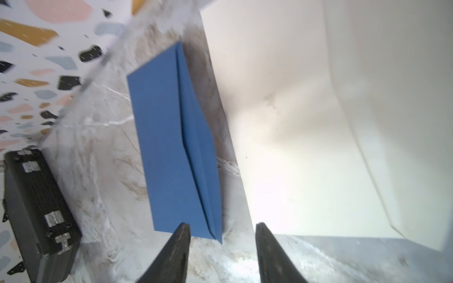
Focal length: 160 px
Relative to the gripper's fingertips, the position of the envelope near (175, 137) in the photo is higher.
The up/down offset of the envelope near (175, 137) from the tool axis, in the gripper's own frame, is 0.3 cm up.
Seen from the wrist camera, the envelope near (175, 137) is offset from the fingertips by 6.1 cm to the left.
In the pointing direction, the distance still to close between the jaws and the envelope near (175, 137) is 11.5 cm.
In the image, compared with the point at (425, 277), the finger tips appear higher.
